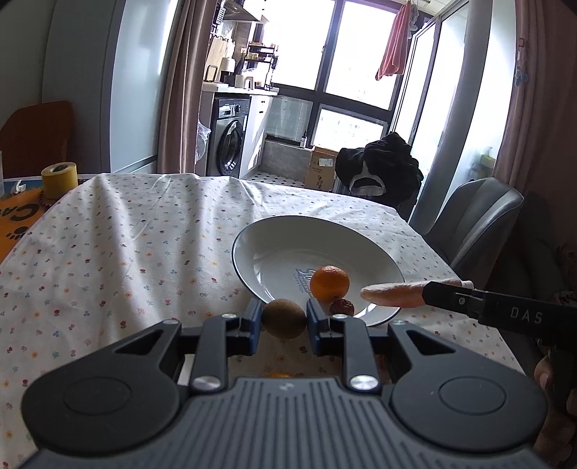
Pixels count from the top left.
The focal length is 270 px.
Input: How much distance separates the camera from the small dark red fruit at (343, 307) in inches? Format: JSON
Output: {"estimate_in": 10.4}
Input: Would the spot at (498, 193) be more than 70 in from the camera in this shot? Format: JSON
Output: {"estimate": false}
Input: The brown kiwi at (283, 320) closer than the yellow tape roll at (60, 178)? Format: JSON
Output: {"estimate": true}
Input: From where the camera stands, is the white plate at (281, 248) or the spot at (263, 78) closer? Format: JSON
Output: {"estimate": "white plate at (281, 248)"}
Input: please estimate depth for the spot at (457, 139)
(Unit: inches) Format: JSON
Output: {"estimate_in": 42.1}
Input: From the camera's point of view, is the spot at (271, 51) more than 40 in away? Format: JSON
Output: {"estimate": true}
